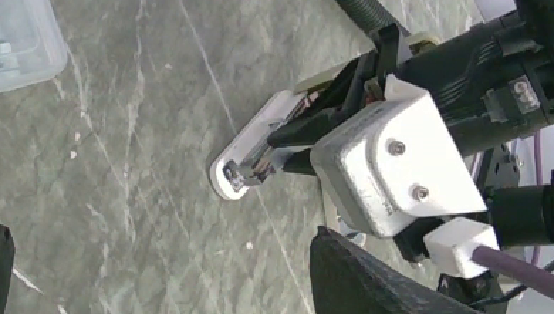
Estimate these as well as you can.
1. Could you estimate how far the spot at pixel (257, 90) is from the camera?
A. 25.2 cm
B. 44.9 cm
B. 44.9 cm
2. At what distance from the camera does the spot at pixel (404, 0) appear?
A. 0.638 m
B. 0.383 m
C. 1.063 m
A. 0.638 m
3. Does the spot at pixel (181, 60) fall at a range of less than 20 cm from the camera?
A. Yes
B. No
B. No
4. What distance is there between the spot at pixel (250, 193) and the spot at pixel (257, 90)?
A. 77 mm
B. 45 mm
A. 77 mm
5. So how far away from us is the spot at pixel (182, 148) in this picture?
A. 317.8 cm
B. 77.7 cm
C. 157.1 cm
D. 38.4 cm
D. 38.4 cm
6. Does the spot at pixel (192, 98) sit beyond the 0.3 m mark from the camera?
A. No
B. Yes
B. Yes
